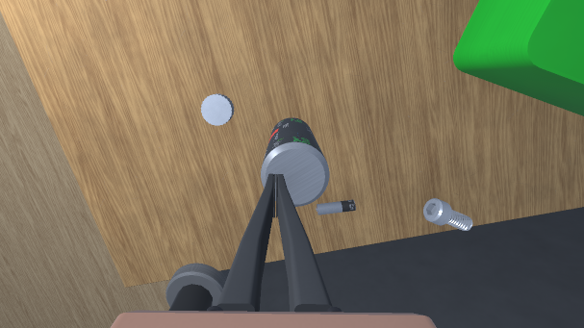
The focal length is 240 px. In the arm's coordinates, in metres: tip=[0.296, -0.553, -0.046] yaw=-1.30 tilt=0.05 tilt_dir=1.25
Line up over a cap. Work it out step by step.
Cap: at (217, 109)
Spot straight below the gripper: (275, 185)
Offset right in the picture ≈ -0.076 m
Offset up in the picture ≈ 0.044 m
Picture right, in the arm's axes = (cos(yaw), sin(yaw)) = (cos(-1.30), sin(-1.30)) = (0.267, -0.964)
Picture up, in the arm's axes = (-sin(yaw), cos(yaw)) = (0.964, 0.267)
Move = offset right × picture right + offset up × picture up = -0.076 × (0.267, -0.964) + 0.044 × (0.964, 0.267) = (0.022, 0.085) m
Goal = tip + move = (0.296, -0.553) + (0.022, 0.085) = (0.318, -0.468) m
Distance to move = √(0.022² + 0.085²) = 0.088 m
Lined up before the move (within 0.02 m)? 0.088 ≥ 0.02, so no
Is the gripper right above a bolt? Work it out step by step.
Bolt: at (445, 215)
Spot straight below the gripper: (275, 185)
Offset right in the picture ≈ 0.205 m
Offset up in the picture ≈ -0.081 m
Picture right, in the arm's axes = (cos(yaw), sin(yaw)) = (cos(-1.30), sin(-1.30)) = (0.267, -0.964)
Picture up, in the arm's axes = (-sin(yaw), cos(yaw)) = (0.964, 0.267)
Move = offset right × picture right + offset up × picture up = 0.205 × (0.267, -0.964) + (-0.081) × (0.964, 0.267) = (-0.023, -0.219) m
Goal = tip + move = (0.296, -0.553) + (-0.023, -0.219) = (0.273, -0.772) m
Distance to move = √((-0.023)² + (-0.219)²) = 0.220 m
Lined up (within 0.02 m)? 0.220 ≥ 0.02, so no
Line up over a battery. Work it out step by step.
Battery: at (336, 207)
Spot straight below the gripper: (275, 185)
Offset right in the picture ≈ 0.075 m
Offset up in the picture ≈ -0.083 m
Picture right, in the arm's axes = (cos(yaw), sin(yaw)) = (cos(-1.30), sin(-1.30)) = (0.267, -0.964)
Picture up, in the arm's axes = (-sin(yaw), cos(yaw)) = (0.964, 0.267)
Move = offset right × picture right + offset up × picture up = 0.075 × (0.267, -0.964) + (-0.083) × (0.964, 0.267) = (-0.060, -0.094) m
Goal = tip + move = (0.296, -0.553) + (-0.060, -0.094) = (0.236, -0.647) m
Distance to move = √((-0.060)² + (-0.094)²) = 0.112 m
Lined up before the move (within 0.02 m)? 0.112 ≥ 0.02, so no
